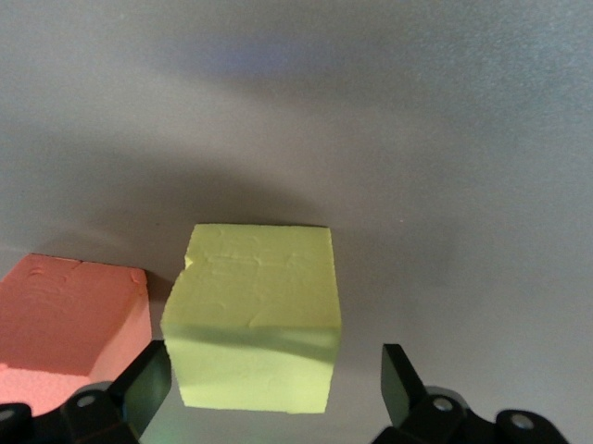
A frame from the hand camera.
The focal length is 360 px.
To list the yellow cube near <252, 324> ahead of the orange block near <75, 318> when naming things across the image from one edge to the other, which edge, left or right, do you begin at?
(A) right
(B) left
A
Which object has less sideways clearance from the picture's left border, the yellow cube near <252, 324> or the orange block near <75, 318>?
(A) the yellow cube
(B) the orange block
B
